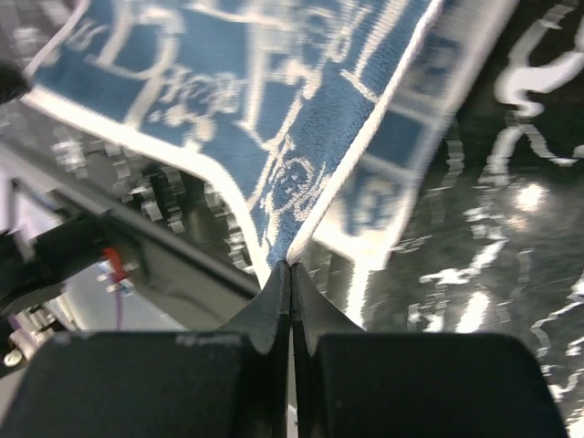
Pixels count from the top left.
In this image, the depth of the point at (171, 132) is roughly 239 mm.
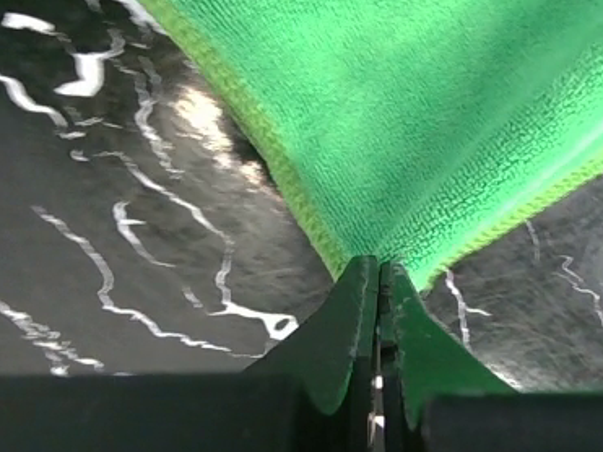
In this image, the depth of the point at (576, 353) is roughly 251 mm.
